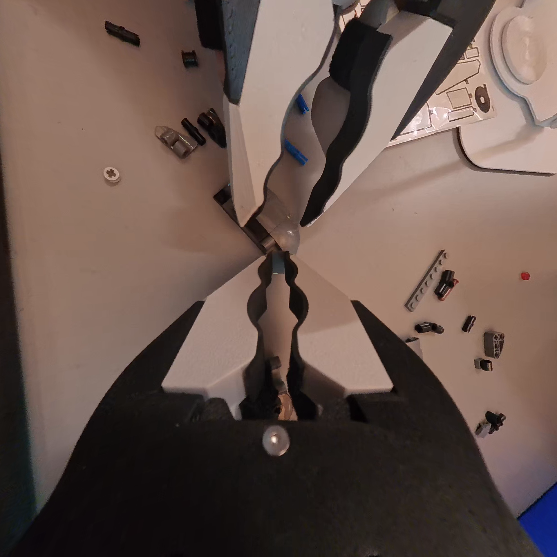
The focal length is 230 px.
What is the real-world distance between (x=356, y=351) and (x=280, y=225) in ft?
0.342

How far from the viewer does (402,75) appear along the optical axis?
9.4 cm

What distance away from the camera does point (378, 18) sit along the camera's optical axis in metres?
0.092

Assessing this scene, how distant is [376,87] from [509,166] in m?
0.236

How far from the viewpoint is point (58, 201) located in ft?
0.414

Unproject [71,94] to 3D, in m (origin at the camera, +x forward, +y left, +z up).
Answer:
(0.128, 0.114, 0.101)

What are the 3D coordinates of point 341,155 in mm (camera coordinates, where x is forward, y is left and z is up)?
(117, -32, 62)

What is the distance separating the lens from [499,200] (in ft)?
0.756

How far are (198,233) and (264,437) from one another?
12.5 cm

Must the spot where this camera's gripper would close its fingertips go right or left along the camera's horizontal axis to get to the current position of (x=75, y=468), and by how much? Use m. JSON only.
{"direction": "left", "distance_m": 0.042}

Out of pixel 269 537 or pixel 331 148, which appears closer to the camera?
pixel 269 537

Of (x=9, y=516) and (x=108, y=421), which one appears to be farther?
(x=9, y=516)

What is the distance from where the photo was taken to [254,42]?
0.072m

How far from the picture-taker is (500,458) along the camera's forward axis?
22.4cm

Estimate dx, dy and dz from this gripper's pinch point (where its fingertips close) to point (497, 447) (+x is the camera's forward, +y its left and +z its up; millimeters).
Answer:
(71, -209, -177)

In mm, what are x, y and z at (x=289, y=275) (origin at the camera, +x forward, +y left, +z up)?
(125, -6, 2)

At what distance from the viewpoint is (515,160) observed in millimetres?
234

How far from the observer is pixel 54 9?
0.127 meters

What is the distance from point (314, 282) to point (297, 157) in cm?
10.4

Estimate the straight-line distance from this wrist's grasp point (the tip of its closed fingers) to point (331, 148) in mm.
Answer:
67

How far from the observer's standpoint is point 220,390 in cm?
6.4

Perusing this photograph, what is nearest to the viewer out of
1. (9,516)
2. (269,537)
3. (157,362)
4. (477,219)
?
(269,537)

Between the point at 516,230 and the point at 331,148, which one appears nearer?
the point at 331,148

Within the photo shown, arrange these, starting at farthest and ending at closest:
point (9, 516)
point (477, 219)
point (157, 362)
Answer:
point (477, 219) > point (9, 516) > point (157, 362)

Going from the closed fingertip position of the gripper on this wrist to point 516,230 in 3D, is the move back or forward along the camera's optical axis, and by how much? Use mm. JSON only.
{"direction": "forward", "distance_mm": 85}

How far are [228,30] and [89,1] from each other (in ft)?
0.457

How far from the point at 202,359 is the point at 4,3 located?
0.688 feet
